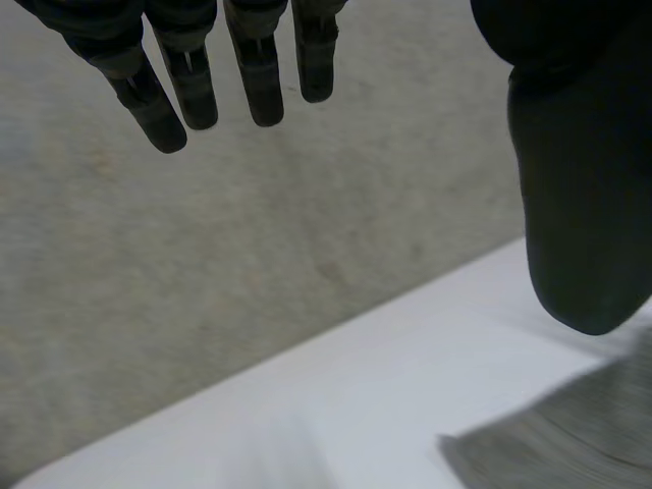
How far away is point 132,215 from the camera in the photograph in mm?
618

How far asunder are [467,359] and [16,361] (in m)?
0.643

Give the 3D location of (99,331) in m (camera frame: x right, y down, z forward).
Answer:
(-0.356, 0.131, 0.620)

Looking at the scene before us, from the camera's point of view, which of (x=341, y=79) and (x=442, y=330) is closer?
(x=442, y=330)

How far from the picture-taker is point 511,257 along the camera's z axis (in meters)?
0.760

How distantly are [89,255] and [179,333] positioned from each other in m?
0.186

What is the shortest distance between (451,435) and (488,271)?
0.398 m

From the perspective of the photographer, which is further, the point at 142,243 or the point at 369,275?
the point at 369,275

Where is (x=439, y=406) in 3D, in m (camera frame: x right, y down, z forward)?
(0.125, 0.177, 0.442)

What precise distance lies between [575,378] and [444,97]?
0.567 meters

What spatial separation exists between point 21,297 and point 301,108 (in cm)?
52.1

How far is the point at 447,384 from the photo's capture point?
0.473m

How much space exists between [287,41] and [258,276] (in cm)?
39.9

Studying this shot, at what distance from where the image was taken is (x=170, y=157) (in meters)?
0.627

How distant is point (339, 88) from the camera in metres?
0.707

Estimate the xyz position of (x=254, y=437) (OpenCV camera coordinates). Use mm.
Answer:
(-91, 237, 497)

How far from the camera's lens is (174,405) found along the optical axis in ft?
2.081

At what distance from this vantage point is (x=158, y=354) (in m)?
0.654

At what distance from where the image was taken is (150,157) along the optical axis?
0.617m

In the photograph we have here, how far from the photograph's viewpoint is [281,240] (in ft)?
2.311
